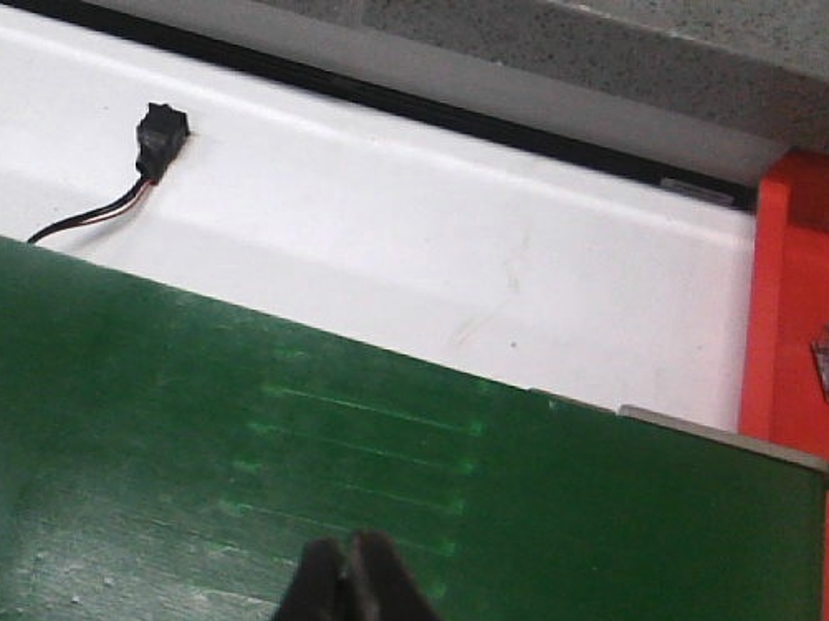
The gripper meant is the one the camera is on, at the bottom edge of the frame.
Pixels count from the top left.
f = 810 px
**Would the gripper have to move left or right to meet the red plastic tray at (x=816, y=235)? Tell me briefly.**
It's right for the red plastic tray at (x=816, y=235).

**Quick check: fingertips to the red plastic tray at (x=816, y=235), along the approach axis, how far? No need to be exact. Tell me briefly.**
310 millimetres or so.

